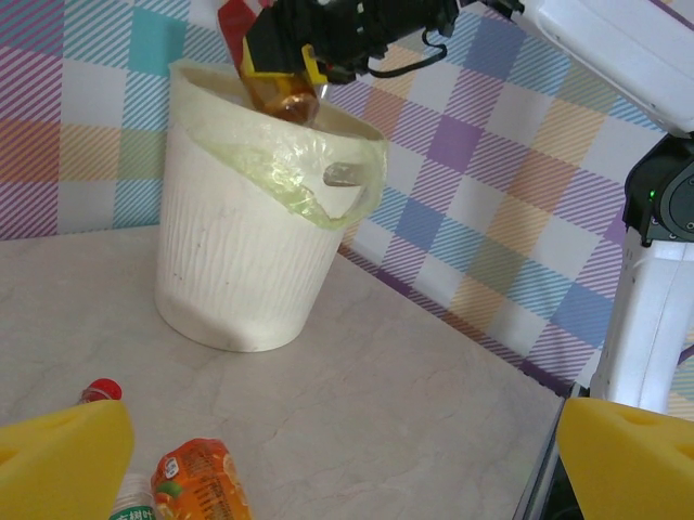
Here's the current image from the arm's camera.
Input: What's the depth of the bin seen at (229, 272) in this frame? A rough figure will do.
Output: 480 mm
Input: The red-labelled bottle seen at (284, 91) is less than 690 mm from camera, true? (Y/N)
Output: Y
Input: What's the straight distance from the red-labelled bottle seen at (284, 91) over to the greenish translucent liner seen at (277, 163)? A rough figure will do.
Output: 73 mm
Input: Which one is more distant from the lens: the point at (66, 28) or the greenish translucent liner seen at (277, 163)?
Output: the point at (66, 28)
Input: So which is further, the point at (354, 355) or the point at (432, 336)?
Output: the point at (432, 336)
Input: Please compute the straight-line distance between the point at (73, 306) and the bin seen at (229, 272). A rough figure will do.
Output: 214 mm
